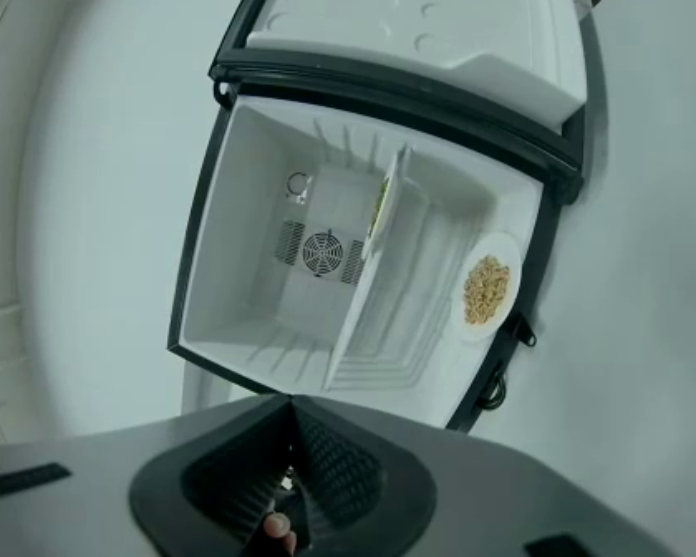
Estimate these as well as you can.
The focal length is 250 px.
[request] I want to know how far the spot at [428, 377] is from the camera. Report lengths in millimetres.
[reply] 425 millimetres
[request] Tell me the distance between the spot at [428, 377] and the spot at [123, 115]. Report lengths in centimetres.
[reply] 134.3 centimetres
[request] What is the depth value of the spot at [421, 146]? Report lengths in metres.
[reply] 0.298 metres
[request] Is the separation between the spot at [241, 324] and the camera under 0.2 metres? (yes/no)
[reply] no
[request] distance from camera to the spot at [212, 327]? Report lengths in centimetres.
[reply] 38.9 centimetres
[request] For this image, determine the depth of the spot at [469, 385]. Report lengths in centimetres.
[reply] 32.2 centimetres
